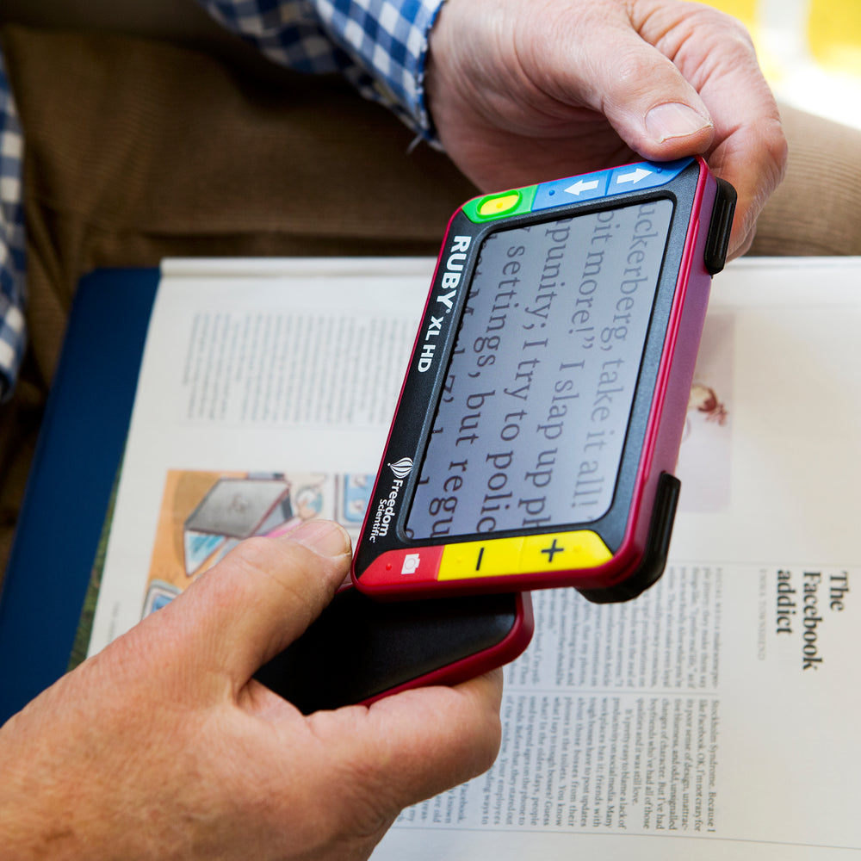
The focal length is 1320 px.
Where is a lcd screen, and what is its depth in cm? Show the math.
Position in the image: (543, 374)
Edge pixels: (468, 535), (616, 209)
Size in pixels = √((616 − 468)² + (535 − 209)²) = 358 px
Real size ≈ 10.2 cm
Distance from the camera = focal length × real size ÷ size in pixels = 1320 × 10.2 ÷ 358 = 37.6 cm
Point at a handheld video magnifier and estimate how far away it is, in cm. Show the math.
Position in the image: (549, 388)
Edge pixels: (456, 591), (653, 164)
Size in pixels = √((653 − 456)² + (591 − 164)²) = 470 px
Real size ≈ 13.3 cm
Distance from the camera = focal length × real size ÷ size in pixels = 1320 × 13.3 ÷ 470 = 37.4 cm
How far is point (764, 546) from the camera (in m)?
0.437
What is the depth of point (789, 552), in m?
0.433
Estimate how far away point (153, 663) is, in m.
0.346
